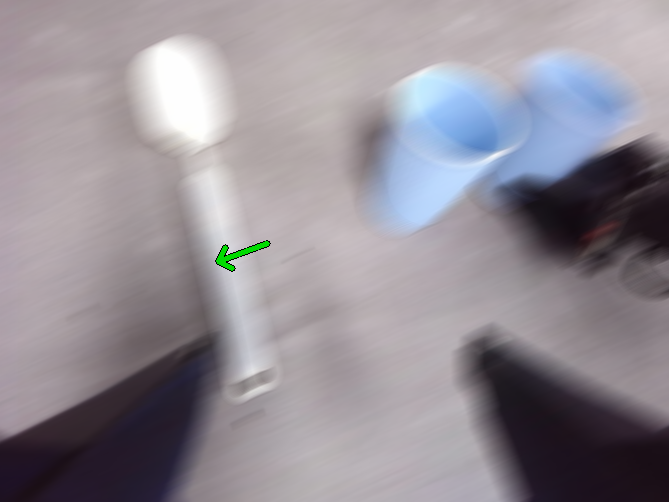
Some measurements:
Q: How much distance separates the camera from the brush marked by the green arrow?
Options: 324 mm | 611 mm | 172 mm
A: 324 mm
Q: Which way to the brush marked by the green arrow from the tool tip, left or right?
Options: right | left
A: left
